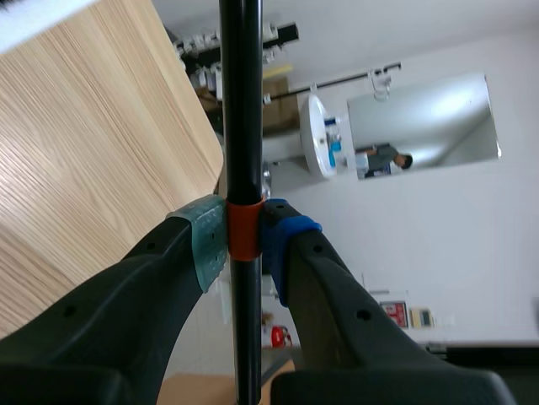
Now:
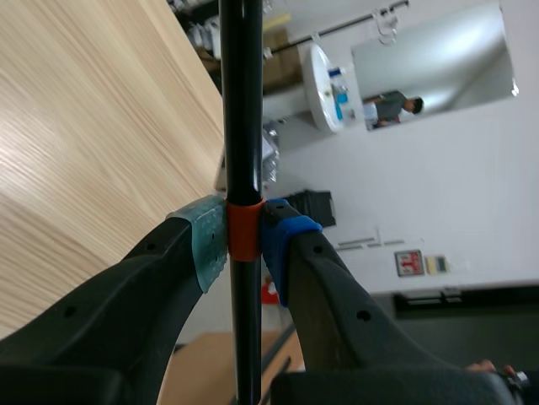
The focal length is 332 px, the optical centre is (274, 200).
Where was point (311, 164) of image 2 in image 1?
[302, 207]
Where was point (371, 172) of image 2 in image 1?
[360, 220]
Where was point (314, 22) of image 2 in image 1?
[313, 75]
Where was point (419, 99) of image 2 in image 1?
[409, 156]
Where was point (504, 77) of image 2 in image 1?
[489, 139]
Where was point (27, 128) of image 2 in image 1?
[27, 157]
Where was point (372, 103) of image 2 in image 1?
[364, 153]
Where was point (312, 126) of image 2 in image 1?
[305, 170]
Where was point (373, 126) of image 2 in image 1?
[364, 175]
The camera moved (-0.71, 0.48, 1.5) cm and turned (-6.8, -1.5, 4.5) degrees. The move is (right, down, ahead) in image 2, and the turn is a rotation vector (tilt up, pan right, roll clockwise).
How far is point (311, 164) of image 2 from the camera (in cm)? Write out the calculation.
Same point in image 1: (302, 207)
Lens distortion: small
Without the rotation = (302, 207) rotated by (6.8, 1.5, -4.5) degrees = (310, 165)
Disparity in x = 310 - 311 = -1 px, too small to triangulate
Estimated depth ~ 246.5 cm
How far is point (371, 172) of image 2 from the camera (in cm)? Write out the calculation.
Same point in image 1: (360, 220)
Lens distortion: small
Without the rotation = (360, 220) rotated by (6.8, 1.5, -4.5) degrees = (369, 173)
Disparity in x = 369 - 371 = -2 px, too small to triangulate
Estimated depth ~ 234.0 cm
